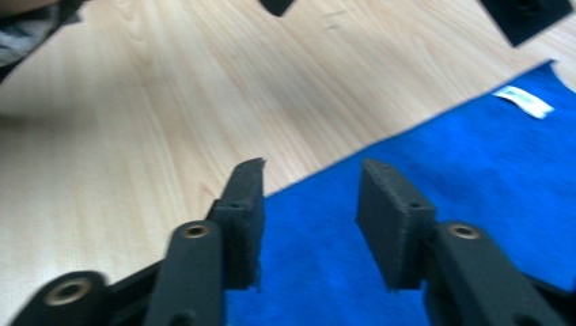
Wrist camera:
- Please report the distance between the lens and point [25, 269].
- Its depth is about 16.2 centimetres.
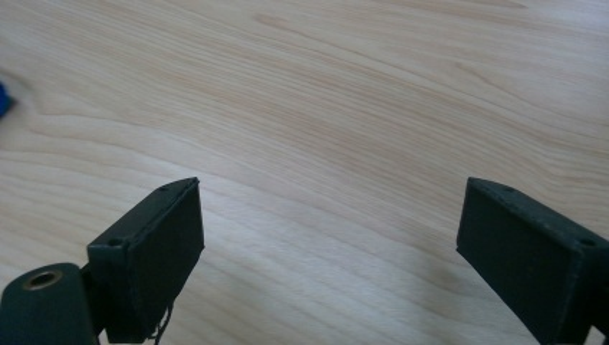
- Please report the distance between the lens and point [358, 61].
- Its depth is about 16.4 centimetres.
